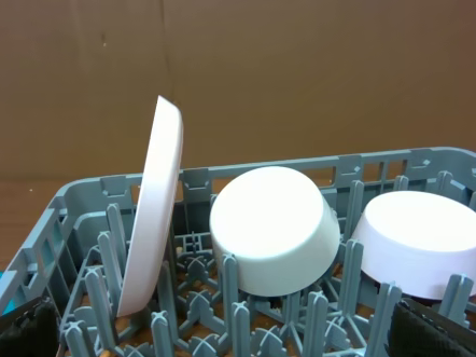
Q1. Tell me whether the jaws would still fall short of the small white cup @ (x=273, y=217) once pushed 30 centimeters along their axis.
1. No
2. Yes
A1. 1

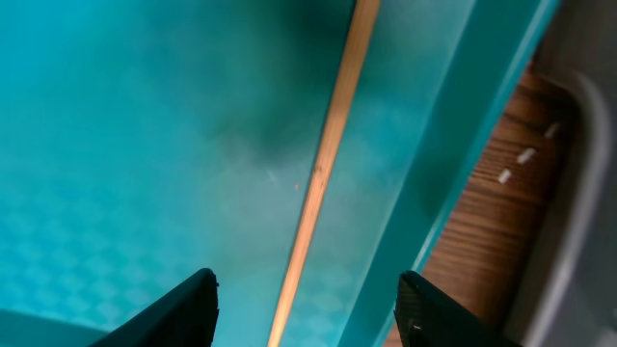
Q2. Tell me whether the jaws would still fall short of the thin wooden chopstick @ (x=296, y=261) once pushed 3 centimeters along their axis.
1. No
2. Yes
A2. 2

